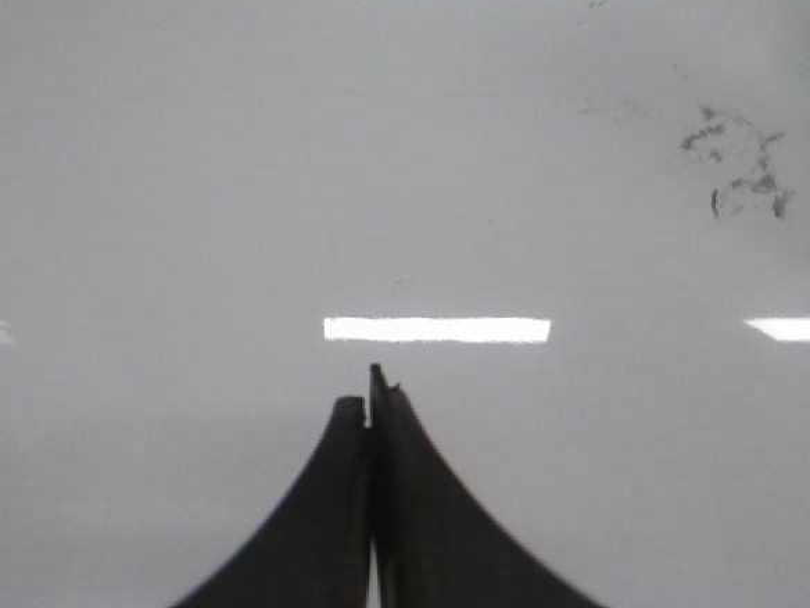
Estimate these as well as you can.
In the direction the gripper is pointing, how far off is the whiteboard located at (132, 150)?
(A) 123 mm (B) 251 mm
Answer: (B) 251 mm
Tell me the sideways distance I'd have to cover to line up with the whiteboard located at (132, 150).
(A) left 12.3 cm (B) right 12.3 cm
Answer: (A) left 12.3 cm
